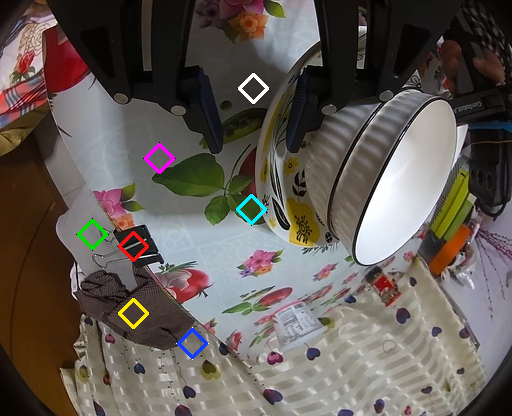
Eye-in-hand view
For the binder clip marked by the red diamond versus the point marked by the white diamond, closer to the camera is the point marked by the white diamond.
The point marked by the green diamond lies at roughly 34.2 centimetres from the camera.
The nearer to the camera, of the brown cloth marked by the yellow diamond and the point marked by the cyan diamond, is the point marked by the cyan diamond.
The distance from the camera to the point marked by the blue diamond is 49.9 centimetres.
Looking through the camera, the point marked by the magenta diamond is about 11.8 centimetres away.
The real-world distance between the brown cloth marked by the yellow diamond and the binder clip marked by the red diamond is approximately 43.7 centimetres.
